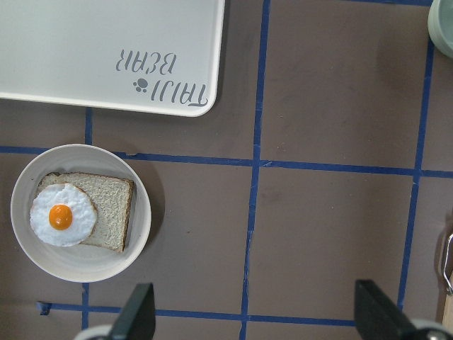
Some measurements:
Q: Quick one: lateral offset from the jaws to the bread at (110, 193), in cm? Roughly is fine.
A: Approximately 18 cm to the left.
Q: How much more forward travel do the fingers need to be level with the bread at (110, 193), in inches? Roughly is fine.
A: 12 in.
